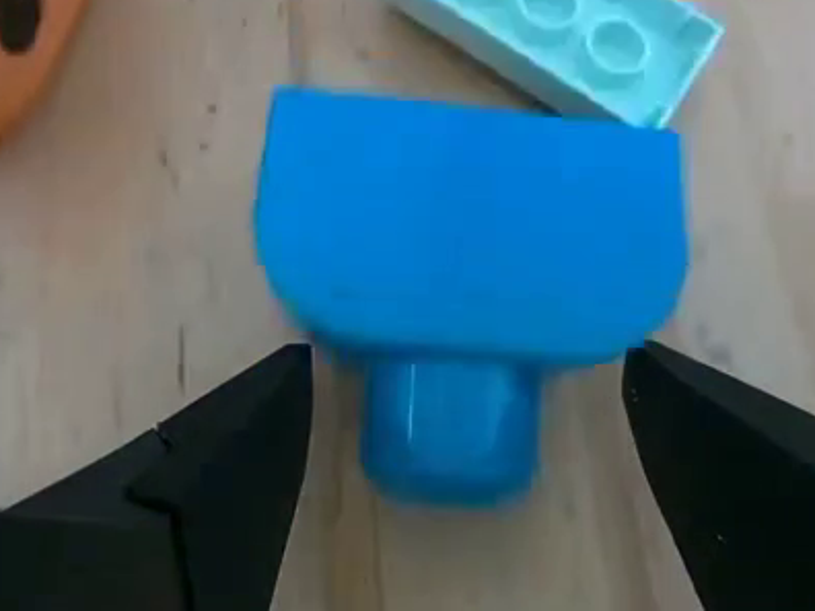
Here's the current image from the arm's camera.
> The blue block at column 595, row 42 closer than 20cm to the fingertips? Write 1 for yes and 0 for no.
1
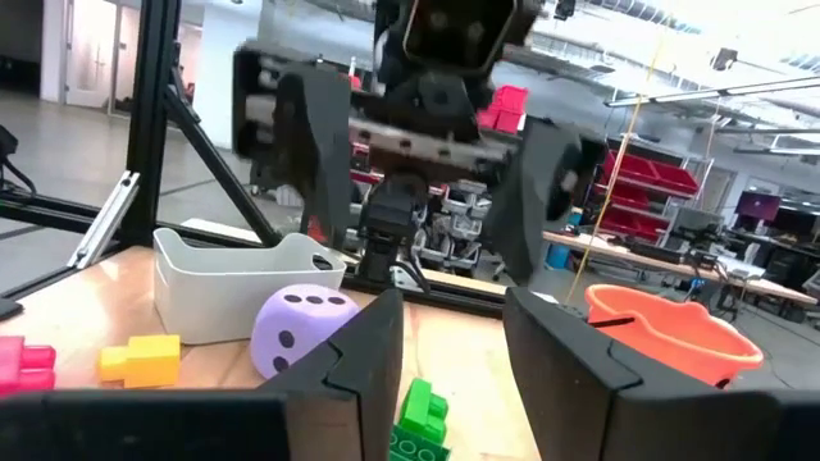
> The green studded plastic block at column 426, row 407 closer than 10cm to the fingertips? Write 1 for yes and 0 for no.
0
